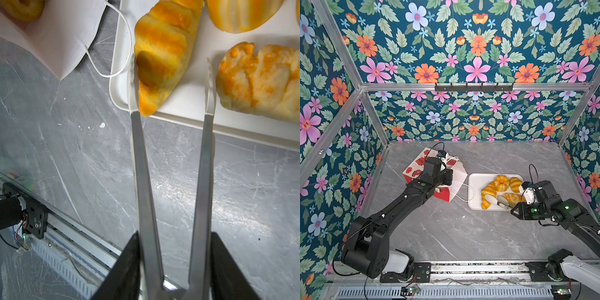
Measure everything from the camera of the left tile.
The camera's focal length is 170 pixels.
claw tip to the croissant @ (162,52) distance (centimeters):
15.8
